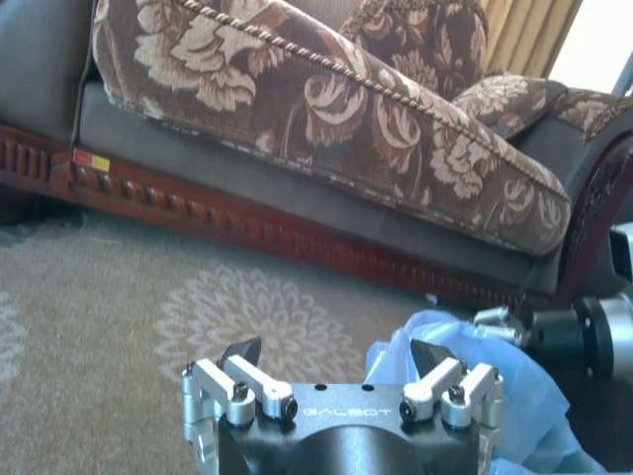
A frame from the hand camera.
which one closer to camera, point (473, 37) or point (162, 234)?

point (162, 234)

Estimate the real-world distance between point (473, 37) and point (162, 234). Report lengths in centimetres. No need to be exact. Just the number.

147

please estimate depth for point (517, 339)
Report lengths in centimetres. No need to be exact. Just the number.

37

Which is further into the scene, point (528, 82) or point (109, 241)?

point (528, 82)

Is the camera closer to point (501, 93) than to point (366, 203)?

No

